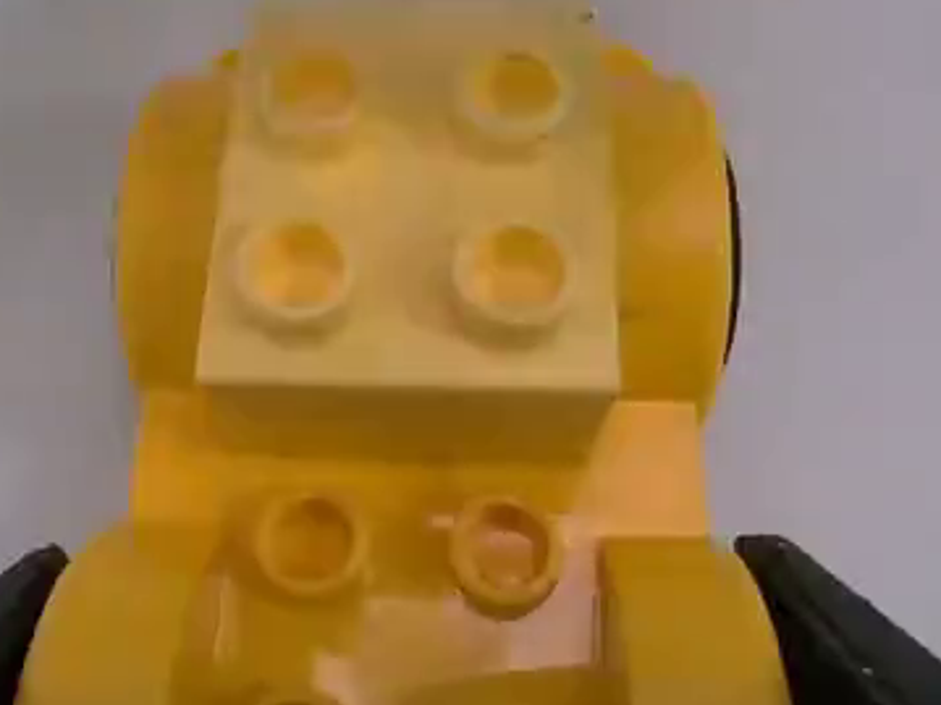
From the look of it, the pale yellow two-by-two block at 407,192 is 8cm from the camera.
